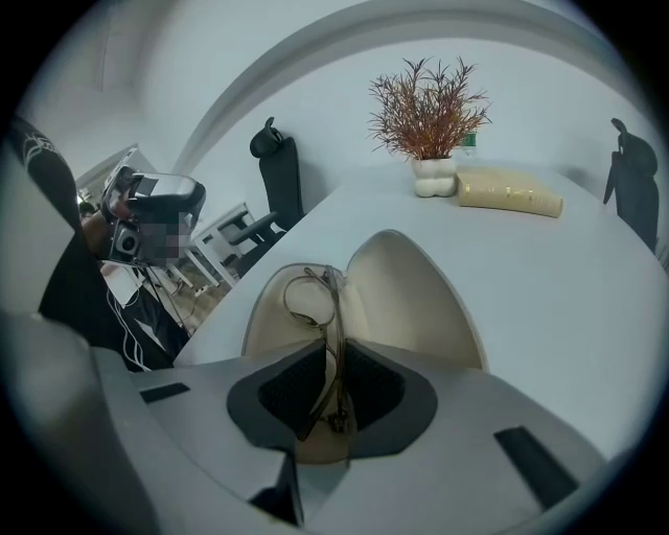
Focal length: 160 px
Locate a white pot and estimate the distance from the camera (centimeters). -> (435, 179), 26.7 cm
